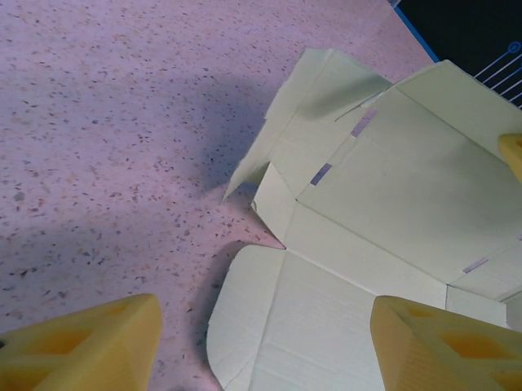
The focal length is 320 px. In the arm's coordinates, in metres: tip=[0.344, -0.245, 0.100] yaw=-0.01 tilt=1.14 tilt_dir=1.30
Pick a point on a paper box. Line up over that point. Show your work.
Paper box: pixel (326, 302)
Spot straight below the gripper: (179, 350)
Gap right in the image ≈ 0.095 m
Gap up in the image ≈ 0.037 m
Image right, in the arm's axes = (cos(yaw), sin(yaw)) = (cos(-0.01), sin(-0.01)) = (1.000, -0.010)
Image up, in the arm's axes = (-sin(yaw), cos(yaw)) = (0.010, 1.000)
Move = gap right × image right + gap up × image up = 0.095 × (1.000, -0.010) + 0.037 × (0.010, 1.000) = (0.095, 0.036) m
Goal = tip + move = (0.344, -0.245) + (0.095, 0.036) = (0.439, -0.209) m
Length of the move = √(0.095² + 0.036²) = 0.102 m
Lined up to begin with (within 0.02 m)? 0.102 ≥ 0.02, so no
